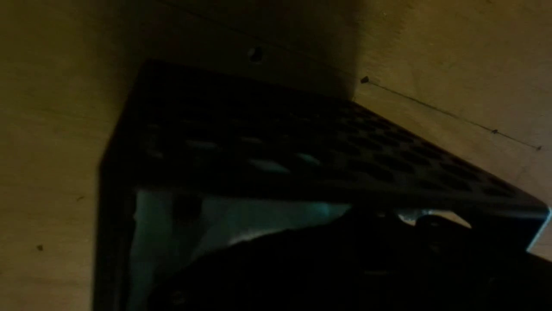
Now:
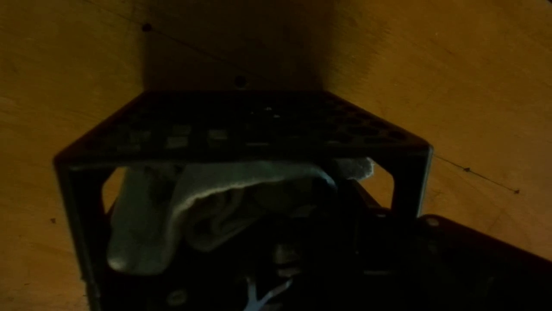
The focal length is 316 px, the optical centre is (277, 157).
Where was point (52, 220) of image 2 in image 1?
[39, 247]
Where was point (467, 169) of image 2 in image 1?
[495, 131]
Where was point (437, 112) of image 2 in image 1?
[470, 72]
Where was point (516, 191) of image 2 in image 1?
[538, 147]
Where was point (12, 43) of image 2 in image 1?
out of view
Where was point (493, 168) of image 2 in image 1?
[520, 127]
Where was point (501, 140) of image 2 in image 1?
[530, 96]
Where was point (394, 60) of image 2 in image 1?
[430, 15]
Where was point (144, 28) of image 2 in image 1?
out of view
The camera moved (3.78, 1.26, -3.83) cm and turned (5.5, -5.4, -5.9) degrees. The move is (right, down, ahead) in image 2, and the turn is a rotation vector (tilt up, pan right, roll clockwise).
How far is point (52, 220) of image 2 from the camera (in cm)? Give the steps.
In image 1: (39, 247)
Lens distortion: small
With the camera's turn undone = (39, 247) rotated by (-5.5, 5.4, 5.9) degrees = (68, 251)
Disparity in y = 251 - 220 = 31 px
Pixels from centre = 251 - 157 = 94 px
Depth = (focal length × move down - pixels from centre × move ahead) / disparity = (316 × 1.26 - 94 × (-3.83)) / 31 = (398.16 - (-360.02)) / 31 = 758.18 / 31 = 24.5 cm
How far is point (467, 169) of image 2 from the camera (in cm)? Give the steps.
In image 1: (495, 131)
Lens distortion: small
With the camera's turn undone = (495, 131) rotated by (-5.5, 5.4, 5.9) degrees = (542, 186)
Disparity in x = 542 - 467 = 75 px
Pixels from centre = 542 - 277 = 265 px
Depth = (focal length × move right - pixels from centre × move ahead) / disparity = (316 × 3.78 - 265 × (-3.83)) / 75 = (1194.48 - (-1014.95)) / 75 = 2209.43 / 75 = 29.5 cm
